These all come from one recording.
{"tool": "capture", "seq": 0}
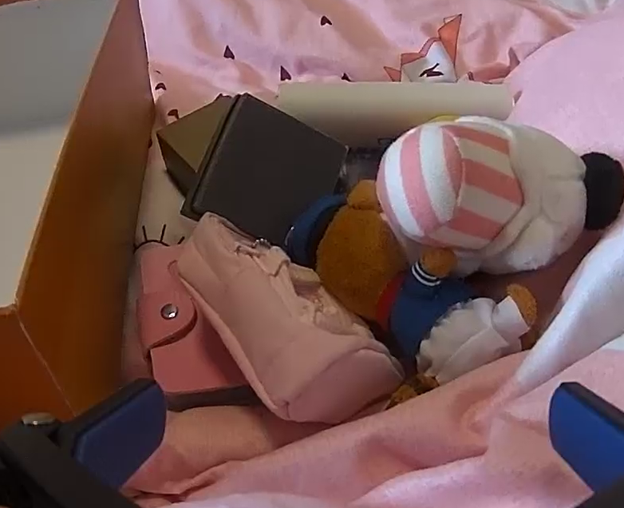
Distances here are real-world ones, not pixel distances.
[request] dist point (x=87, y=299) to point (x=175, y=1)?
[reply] 379 millimeters.
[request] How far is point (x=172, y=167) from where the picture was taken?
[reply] 383 millimeters.
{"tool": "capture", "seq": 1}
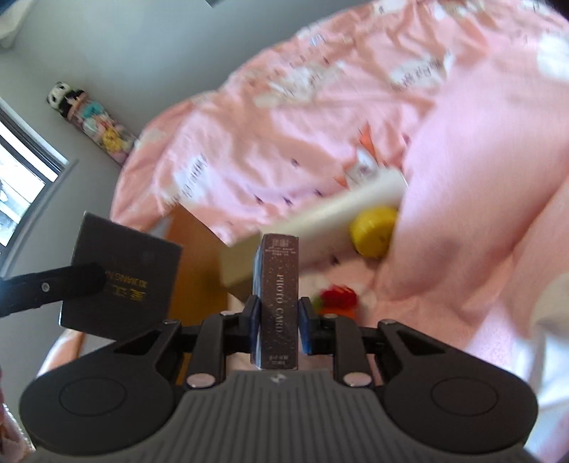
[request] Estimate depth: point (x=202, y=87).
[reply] 1722 millimeters.
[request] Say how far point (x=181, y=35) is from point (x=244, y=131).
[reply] 1676 millimeters.
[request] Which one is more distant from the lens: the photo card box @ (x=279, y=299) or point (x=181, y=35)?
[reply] Point (x=181, y=35).
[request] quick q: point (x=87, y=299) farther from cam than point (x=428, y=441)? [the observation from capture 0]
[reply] Yes.
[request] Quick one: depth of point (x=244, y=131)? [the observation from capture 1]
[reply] 501 millimeters.
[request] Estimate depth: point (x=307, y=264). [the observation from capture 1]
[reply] 301 millimeters.
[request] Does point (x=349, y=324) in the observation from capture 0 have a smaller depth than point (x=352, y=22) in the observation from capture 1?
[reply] Yes.
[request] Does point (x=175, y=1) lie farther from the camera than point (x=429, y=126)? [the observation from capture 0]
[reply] Yes.
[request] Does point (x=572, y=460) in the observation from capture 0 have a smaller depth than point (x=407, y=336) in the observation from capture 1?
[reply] No.
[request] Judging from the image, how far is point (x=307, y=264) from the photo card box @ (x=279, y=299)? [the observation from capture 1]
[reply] 163 millimeters.
